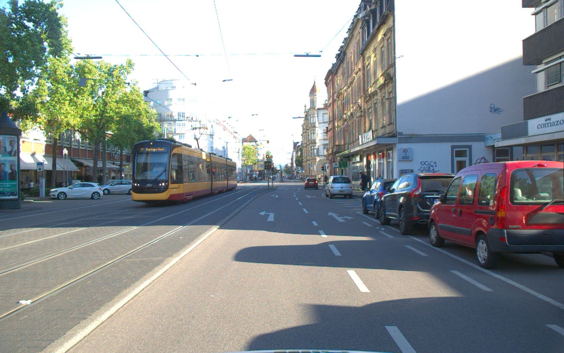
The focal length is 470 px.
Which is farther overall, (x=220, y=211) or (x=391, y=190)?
(x=220, y=211)

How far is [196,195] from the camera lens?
3035cm

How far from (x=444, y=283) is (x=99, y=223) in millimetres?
14352

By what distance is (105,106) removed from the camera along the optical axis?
54472mm

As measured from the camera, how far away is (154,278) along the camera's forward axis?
25.1ft

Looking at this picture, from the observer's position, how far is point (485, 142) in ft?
107

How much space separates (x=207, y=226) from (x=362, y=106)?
32.1 metres

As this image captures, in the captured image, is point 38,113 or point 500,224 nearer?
point 500,224

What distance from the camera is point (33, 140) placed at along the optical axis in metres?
48.5

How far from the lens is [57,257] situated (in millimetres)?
10074

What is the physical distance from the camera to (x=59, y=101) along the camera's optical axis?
44930 mm

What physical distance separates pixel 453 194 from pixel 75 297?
7360 mm

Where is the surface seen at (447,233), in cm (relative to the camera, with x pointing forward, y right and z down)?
(1014, 345, 122)

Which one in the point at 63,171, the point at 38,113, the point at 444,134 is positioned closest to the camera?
the point at 444,134

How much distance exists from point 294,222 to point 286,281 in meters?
9.68

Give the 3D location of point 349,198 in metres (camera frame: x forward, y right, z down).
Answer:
(34.47, 4.54, 1.73)

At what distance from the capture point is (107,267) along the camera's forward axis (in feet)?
28.7

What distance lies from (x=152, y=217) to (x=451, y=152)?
21.6m

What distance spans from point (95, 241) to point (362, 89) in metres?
36.1

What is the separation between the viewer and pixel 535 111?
24978mm

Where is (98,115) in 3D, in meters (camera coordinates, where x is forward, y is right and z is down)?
(54.29, -21.56, -6.31)

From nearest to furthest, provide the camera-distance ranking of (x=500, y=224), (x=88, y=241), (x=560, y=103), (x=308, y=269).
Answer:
(x=500, y=224) → (x=308, y=269) → (x=88, y=241) → (x=560, y=103)
